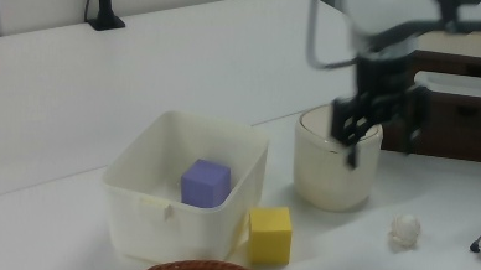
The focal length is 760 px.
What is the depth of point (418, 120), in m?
1.064
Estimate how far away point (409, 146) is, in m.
1.074
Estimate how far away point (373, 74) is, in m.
0.971
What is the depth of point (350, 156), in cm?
103.5
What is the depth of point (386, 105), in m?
1.019
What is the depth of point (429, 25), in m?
0.769
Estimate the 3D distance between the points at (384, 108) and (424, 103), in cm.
7.1
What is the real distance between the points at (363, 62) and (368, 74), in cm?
1.7
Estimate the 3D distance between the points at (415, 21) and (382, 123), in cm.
26.7
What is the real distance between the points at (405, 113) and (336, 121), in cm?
10.1
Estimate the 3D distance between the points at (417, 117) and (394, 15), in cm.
30.2
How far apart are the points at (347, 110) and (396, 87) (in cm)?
7.0
